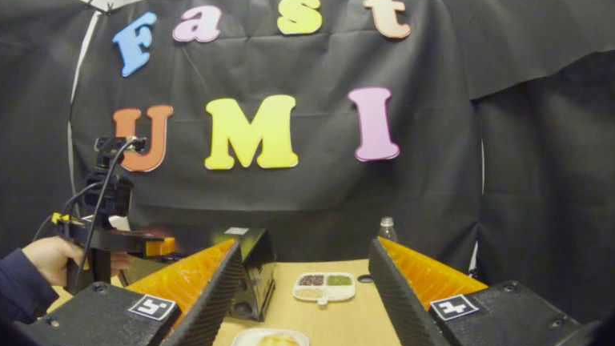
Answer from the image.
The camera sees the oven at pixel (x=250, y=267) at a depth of 45.4 cm.
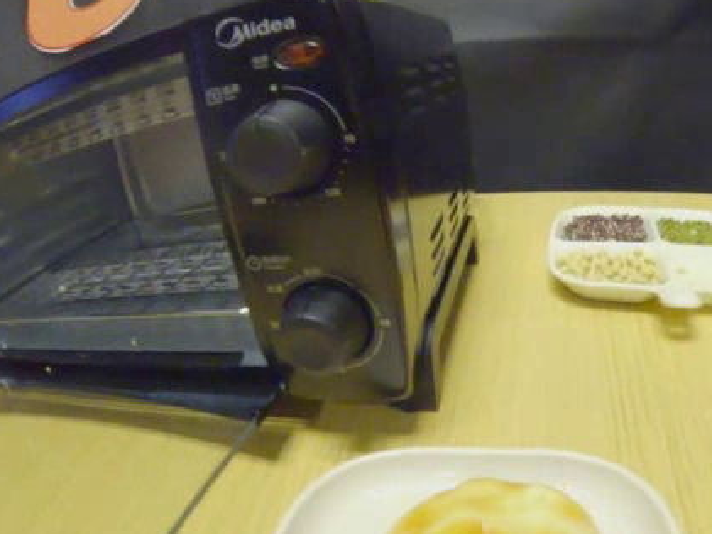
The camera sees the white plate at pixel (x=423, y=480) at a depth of 19.4 cm.
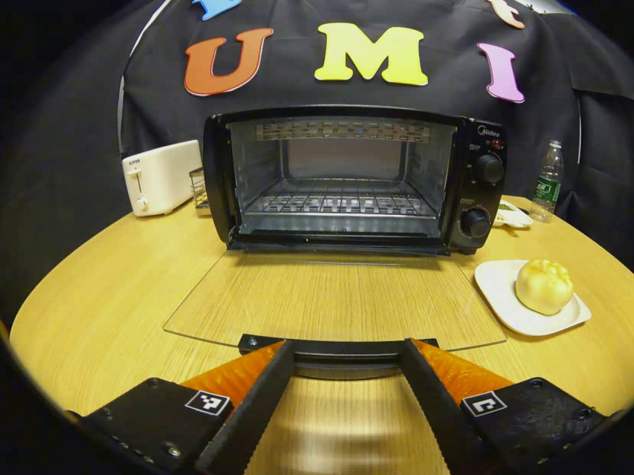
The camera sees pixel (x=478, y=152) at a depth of 19.1 cm.
